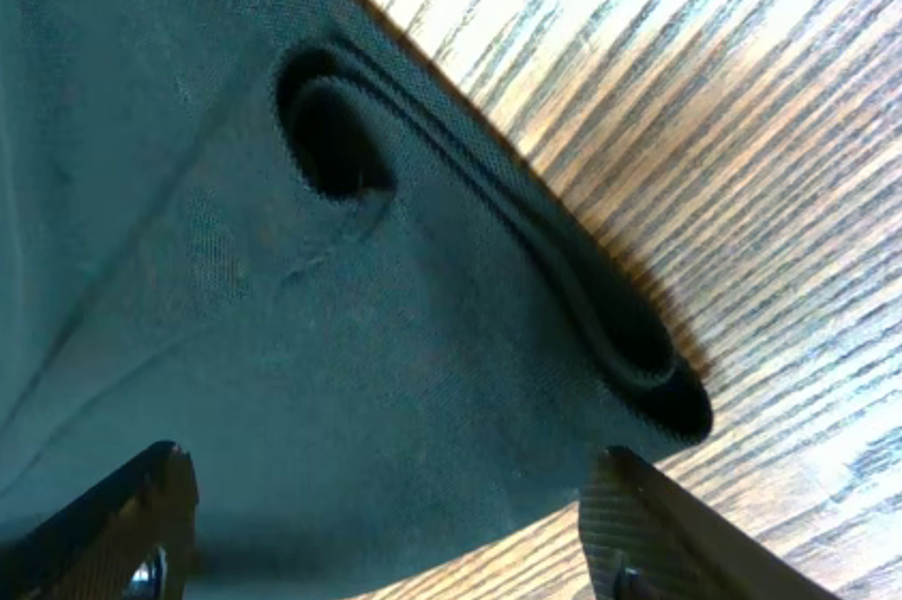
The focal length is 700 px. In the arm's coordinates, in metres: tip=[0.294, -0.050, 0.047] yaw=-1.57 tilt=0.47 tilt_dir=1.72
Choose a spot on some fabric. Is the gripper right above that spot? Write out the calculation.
Fabric: at (123, 217)
Where the gripper would land: (506, 295)
Error right in the picture ≈ -0.105 m
Error up in the picture ≈ -0.009 m (measured parallel to the ground, though from here the point appears above the landing spot)
Picture right, in the arm's axes = (cos(yaw), sin(yaw)) = (cos(-1.57), sin(-1.57)) = (0.001, -1.000)
Picture up, in the arm's axes = (-sin(yaw), cos(yaw)) = (1.000, 0.001)
Move = error right * picture right + error up * picture up = -0.105 * (0.001, -1.000) + (-0.009) * (1.000, 0.001) = (-0.009, 0.105) m
Goal = tip + move = (0.294, -0.050) + (-0.009, 0.105) = (0.285, 0.055) m
Distance to move = sqrt((-0.009)^2 + 0.105^2) = 0.105 m
Lined up (within 0.02 m)? 0.105 >= 0.02, so no
